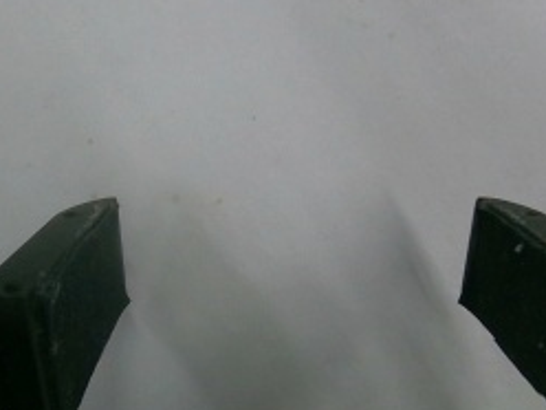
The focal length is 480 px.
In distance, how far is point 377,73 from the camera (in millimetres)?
128

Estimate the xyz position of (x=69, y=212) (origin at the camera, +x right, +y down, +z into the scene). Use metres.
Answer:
(-0.036, 0.001, 0.084)

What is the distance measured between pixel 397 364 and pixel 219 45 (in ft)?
0.299

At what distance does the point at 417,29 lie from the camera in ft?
0.432

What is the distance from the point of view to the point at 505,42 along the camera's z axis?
134 millimetres

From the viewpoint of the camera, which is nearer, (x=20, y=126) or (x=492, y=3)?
(x=20, y=126)

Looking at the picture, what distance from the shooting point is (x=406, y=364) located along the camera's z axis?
0.372 feet

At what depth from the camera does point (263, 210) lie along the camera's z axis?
0.384 ft

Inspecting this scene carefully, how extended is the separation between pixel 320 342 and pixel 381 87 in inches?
2.66

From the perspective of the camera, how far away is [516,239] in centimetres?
8.0

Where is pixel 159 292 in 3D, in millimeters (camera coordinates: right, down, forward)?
(-26, 20, 111)

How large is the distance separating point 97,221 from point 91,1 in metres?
0.072

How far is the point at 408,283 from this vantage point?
0.117 meters

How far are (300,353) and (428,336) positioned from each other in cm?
3.1

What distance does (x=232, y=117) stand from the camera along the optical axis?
0.397 ft

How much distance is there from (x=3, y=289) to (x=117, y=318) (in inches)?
1.82

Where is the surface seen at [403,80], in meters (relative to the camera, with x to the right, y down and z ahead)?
(0.035, -0.033, 0.128)

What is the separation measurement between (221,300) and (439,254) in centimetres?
5.5

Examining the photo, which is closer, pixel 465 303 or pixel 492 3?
pixel 465 303

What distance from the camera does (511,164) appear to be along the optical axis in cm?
12.7
